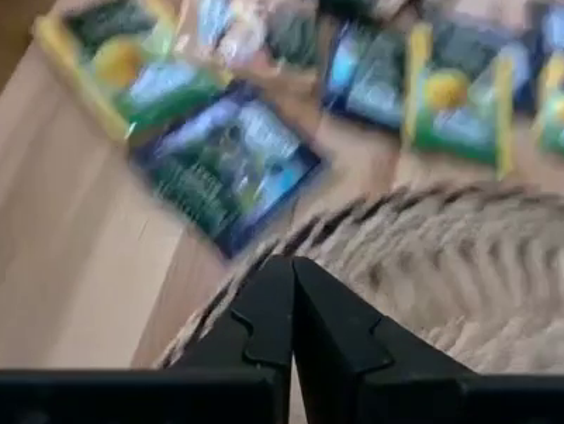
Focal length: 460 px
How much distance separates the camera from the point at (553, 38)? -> approximately 30.0 centimetres
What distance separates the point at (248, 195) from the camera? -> approximately 19.9 centimetres
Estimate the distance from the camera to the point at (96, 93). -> approximately 19.9 centimetres
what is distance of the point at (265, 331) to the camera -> approximately 6.8 centimetres
